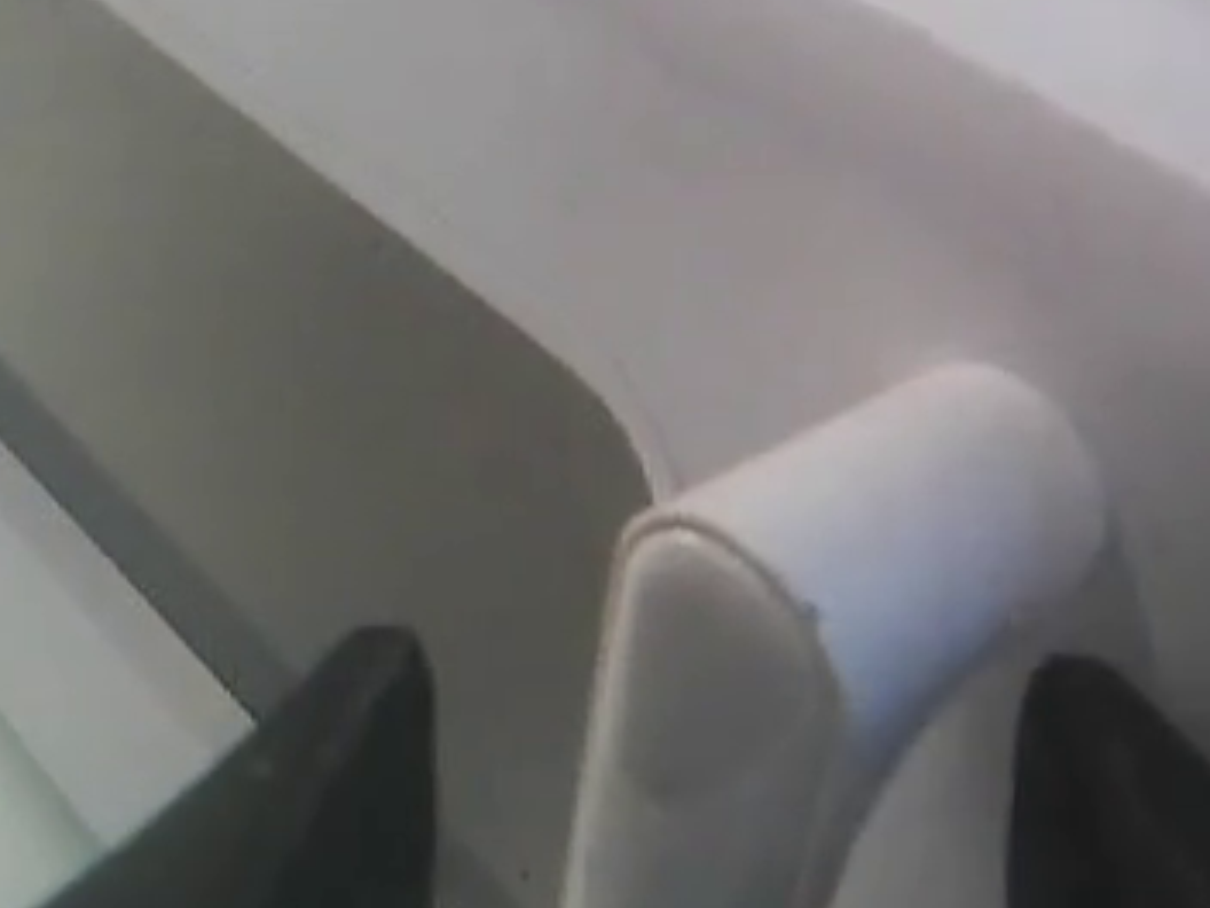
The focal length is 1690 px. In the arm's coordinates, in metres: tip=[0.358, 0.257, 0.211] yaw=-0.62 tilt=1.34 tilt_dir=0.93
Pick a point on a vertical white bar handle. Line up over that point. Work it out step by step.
Vertical white bar handle: at (806, 741)
Spot straight below the gripper: (724, 773)
Error right in the image ~ 0.002 m
Error up in the image ~ -0.013 m
Image right, in the arm's axes = (cos(yaw), sin(yaw)) = (cos(-0.62), sin(-0.62)) = (0.814, -0.581)
Image up, in the arm's axes = (-sin(yaw), cos(yaw)) = (0.581, 0.814)
Move = error right * image right + error up * image up = 0.002 * (0.814, -0.581) + (-0.013) * (0.581, 0.814) = (-0.006, -0.012) m
New position = tip + move = (0.358, 0.257) + (-0.006, -0.012) = (0.352, 0.245) m
Length of the move = sqrt((-0.006)**2 + (-0.012)**2) = 0.013 m
Lined up before moving (within 0.02 m)? 0.013 < 0.02, so yes
